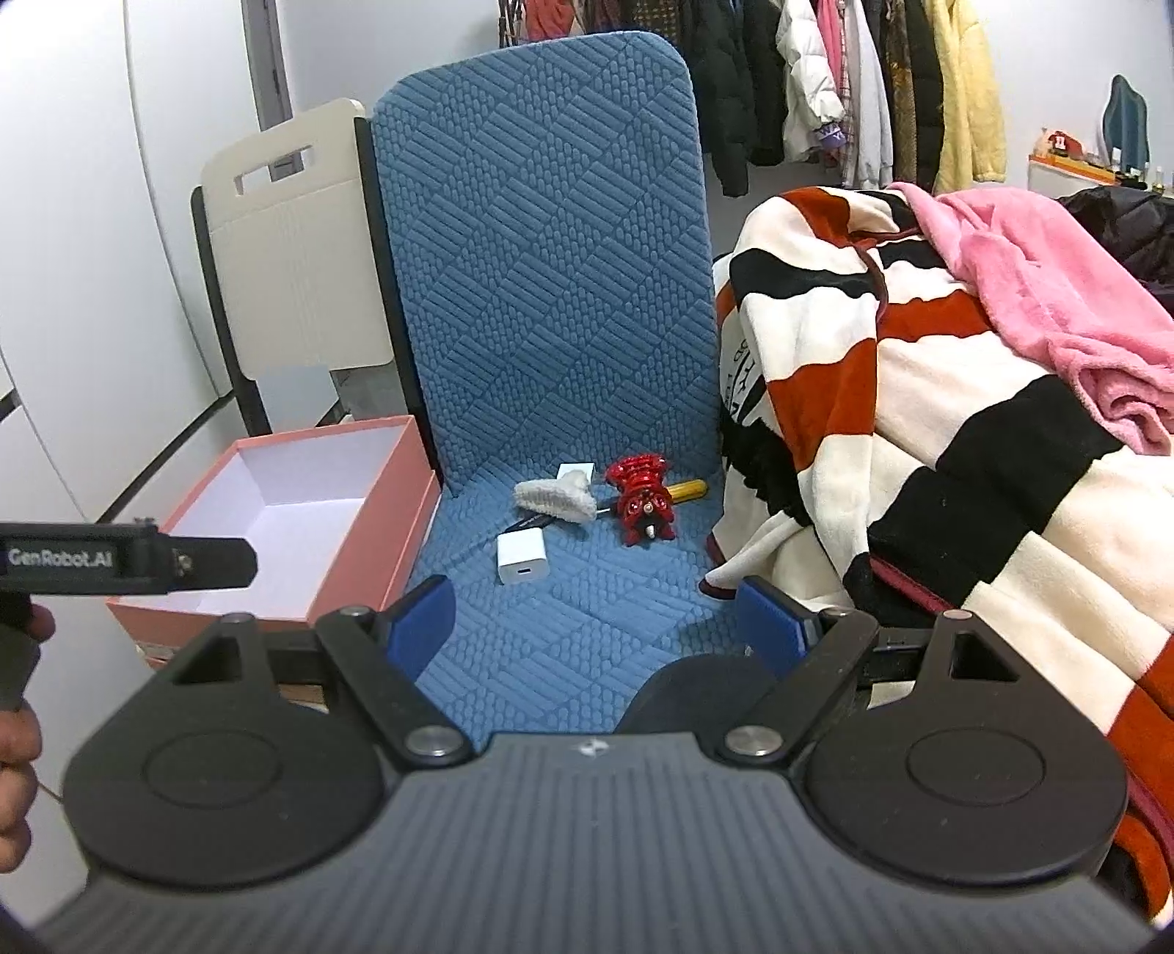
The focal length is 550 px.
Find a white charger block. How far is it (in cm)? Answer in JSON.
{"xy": [523, 558], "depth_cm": 54.1}
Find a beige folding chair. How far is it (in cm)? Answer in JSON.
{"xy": [294, 243], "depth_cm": 57.7}
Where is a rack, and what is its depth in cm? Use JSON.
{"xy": [844, 81], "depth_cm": 111.0}
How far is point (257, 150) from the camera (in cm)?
52.3
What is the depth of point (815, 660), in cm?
7.5
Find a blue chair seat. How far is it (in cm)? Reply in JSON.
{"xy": [558, 610], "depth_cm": 51.0}
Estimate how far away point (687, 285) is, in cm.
54.9
